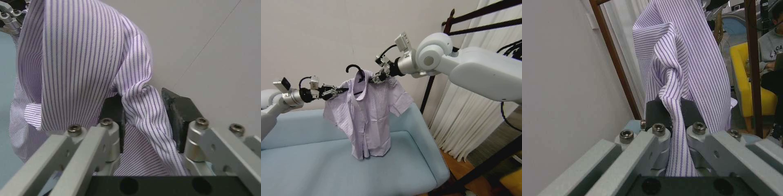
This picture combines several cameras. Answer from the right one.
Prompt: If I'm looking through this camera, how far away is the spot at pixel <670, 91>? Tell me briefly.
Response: The range from the camera to the spot at pixel <670, 91> is 15.5 cm.

